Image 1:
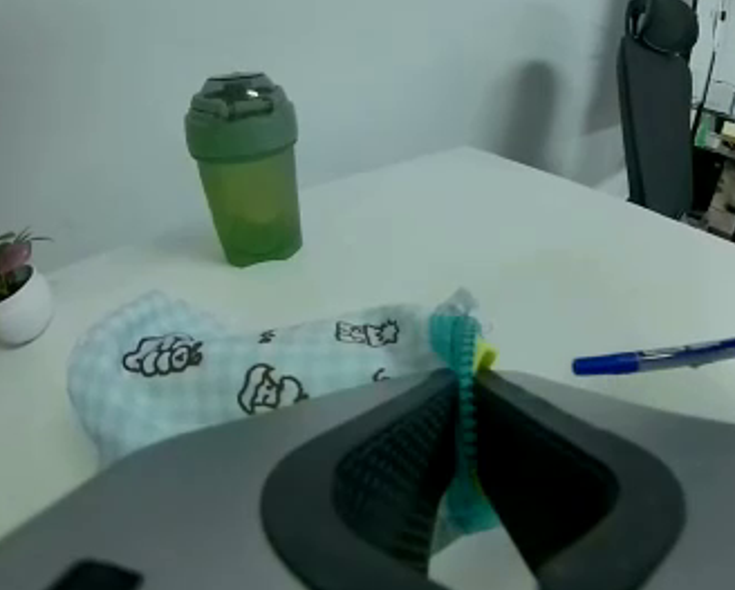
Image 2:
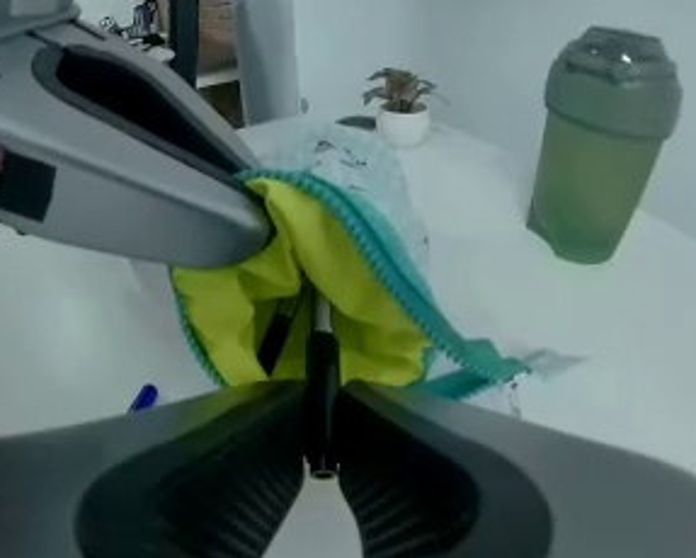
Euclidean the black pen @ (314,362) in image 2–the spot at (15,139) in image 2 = 10.5 centimeters
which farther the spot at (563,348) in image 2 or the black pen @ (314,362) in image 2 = the spot at (563,348) in image 2
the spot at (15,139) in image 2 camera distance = 6.0 centimeters
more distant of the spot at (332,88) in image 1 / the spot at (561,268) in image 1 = the spot at (332,88) in image 1
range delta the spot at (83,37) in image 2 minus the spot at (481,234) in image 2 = -18.5 centimeters
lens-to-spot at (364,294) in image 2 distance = 11.4 centimeters
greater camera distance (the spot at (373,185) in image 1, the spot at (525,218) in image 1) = the spot at (373,185) in image 1
